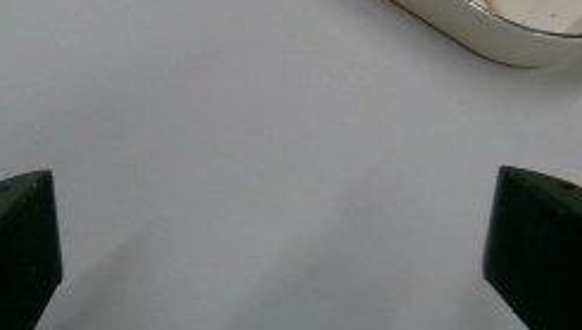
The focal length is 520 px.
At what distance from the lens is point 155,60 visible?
0.494ft

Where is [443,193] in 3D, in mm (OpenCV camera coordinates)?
(39, 7, 141)

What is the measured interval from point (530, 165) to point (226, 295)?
0.305 feet

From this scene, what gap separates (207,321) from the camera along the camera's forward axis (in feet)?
0.359

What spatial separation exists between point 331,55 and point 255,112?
0.115ft

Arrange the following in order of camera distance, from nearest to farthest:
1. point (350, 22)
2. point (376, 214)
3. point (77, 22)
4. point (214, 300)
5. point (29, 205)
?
point (29, 205) < point (214, 300) < point (376, 214) < point (77, 22) < point (350, 22)

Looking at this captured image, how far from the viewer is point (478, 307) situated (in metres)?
0.124

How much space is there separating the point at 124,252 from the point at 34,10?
0.092 meters

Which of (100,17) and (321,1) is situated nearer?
(100,17)

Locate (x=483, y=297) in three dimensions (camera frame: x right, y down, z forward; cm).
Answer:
(4.3, 3.1, 12.5)

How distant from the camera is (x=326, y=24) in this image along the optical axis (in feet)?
0.566

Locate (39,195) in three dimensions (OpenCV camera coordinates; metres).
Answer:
(-0.041, 0.005, 0.079)

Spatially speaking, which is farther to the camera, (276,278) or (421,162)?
(421,162)

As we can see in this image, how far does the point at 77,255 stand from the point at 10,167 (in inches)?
1.24

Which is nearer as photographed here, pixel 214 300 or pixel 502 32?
pixel 214 300

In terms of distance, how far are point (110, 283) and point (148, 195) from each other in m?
0.024

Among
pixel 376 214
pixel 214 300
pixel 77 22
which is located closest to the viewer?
pixel 214 300

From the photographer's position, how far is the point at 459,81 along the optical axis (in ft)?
0.548

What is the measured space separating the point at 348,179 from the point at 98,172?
6.4 cm

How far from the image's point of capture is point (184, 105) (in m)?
0.143

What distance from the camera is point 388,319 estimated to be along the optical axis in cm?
11.8

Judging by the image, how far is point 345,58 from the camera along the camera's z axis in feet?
0.540

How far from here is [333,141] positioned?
14.5 cm
